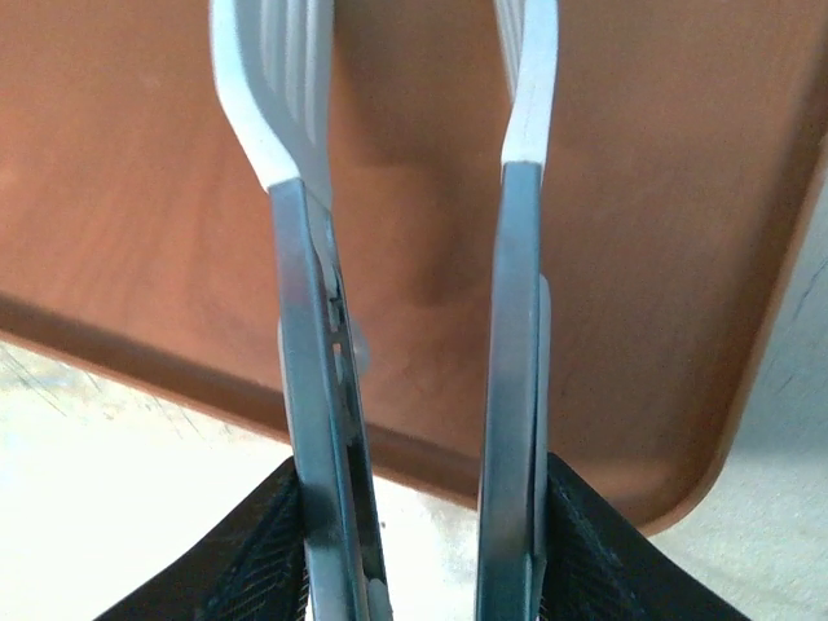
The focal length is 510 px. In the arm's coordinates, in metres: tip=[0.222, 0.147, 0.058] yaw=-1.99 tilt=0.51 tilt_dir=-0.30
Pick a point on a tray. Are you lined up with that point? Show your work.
Tray: at (139, 274)
Going straight down, the gripper lands at: (434, 425)
Error right in the picture ~ -0.089 m
Error up in the picture ~ 0.045 m
Picture right, in the arm's axes = (cos(yaw), sin(yaw)) = (cos(-1.99), sin(-1.99)) = (-0.407, -0.913)
Picture up, in the arm's axes = (-sin(yaw), cos(yaw)) = (0.913, -0.407)
Move = error right * picture right + error up * picture up = -0.089 * (-0.407, -0.913) + 0.045 * (0.913, -0.407) = (0.077, 0.063) m
Goal = tip + move = (0.222, 0.147) + (0.077, 0.063) = (0.299, 0.210) m
Distance to move = sqrt(0.077**2 + 0.063**2) = 0.099 m
Lined up (within 0.02 m)? 0.099 >= 0.02, so no
